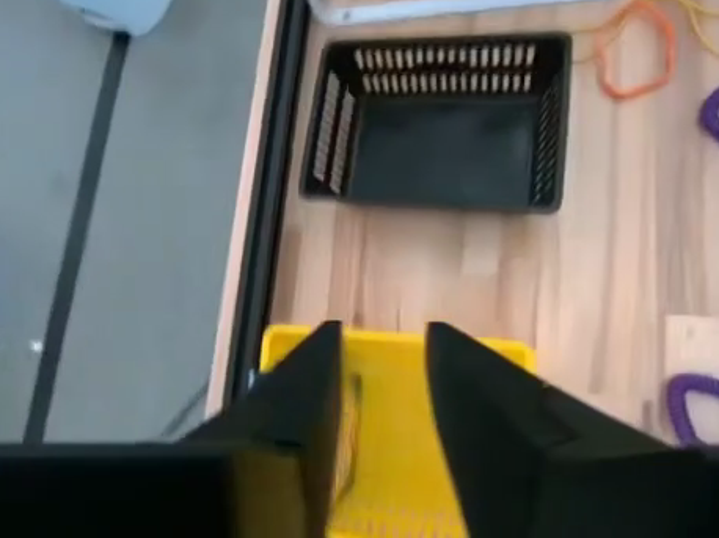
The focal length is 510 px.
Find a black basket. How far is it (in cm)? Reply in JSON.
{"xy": [438, 135], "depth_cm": 36.2}
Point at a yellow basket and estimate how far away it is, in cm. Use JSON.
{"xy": [393, 493], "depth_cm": 31.6}
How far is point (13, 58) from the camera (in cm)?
175.8
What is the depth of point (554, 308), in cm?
31.6
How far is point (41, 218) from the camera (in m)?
1.569
